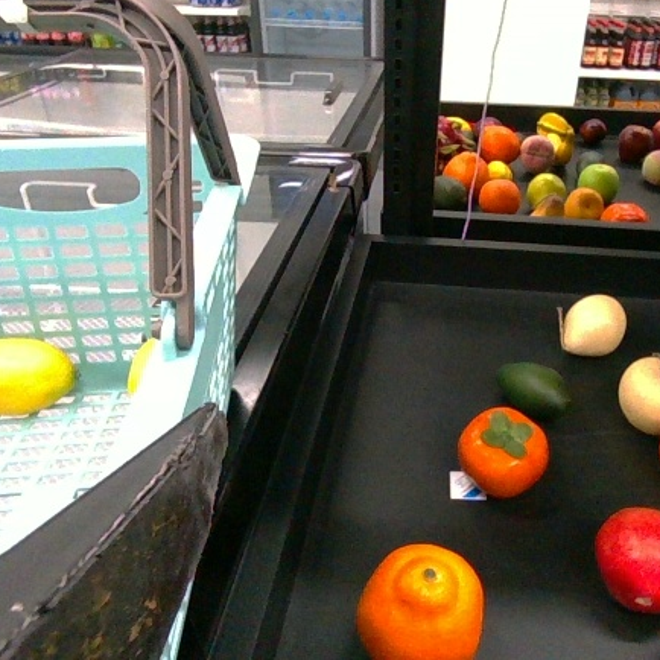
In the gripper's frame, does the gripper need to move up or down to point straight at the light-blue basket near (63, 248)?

down

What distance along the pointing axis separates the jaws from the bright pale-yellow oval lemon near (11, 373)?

273mm

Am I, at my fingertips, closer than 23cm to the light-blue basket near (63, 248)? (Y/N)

N

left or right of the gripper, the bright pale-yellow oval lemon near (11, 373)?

left

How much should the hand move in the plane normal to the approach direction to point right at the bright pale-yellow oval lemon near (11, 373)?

left: 298mm / down: 192mm

